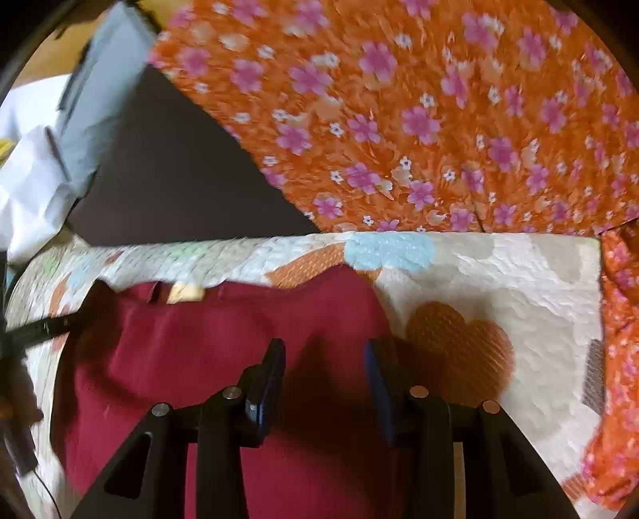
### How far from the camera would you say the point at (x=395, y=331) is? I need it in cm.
about 17.1 cm

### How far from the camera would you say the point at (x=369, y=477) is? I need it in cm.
about 9.2 cm

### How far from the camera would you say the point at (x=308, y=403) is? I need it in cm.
about 12.3 cm

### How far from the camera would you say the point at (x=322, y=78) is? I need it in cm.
about 14.4 cm

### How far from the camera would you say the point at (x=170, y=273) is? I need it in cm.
about 25.5 cm

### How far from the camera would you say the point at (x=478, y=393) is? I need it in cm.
about 13.0 cm

